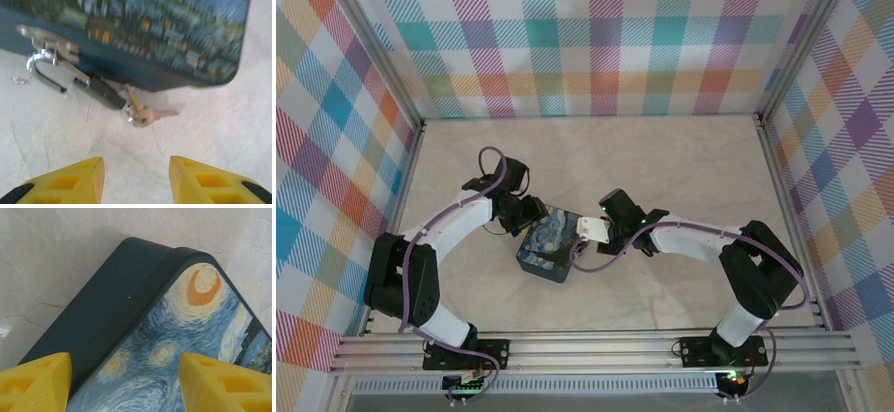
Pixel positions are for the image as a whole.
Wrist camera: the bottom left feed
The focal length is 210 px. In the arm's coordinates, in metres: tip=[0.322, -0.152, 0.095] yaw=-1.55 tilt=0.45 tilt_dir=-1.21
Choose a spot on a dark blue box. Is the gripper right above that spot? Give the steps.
Dark blue box: pixel (169, 332)
Where the gripper would land: (123, 360)
Offset right in the picture ≈ 0.023 m
Offset up in the picture ≈ 0.010 m
Picture right, in the arm's axes = (cos(yaw), sin(yaw)) = (cos(-1.55), sin(-1.55)) = (0.021, -1.000)
Picture up, in the arm's axes = (-sin(yaw), cos(yaw)) = (1.000, 0.021)
Move = offset right × picture right + offset up × picture up = 0.023 × (0.021, -1.000) + 0.010 × (1.000, 0.021) = (0.010, -0.023) m
New position = tip + move = (0.322, -0.152) + (0.010, -0.023) = (0.332, -0.175) m
Distance to move = √(0.010² + (-0.023)²) = 0.025 m
Lined up (within 0.02 m)? 0.025 ≥ 0.02, so no
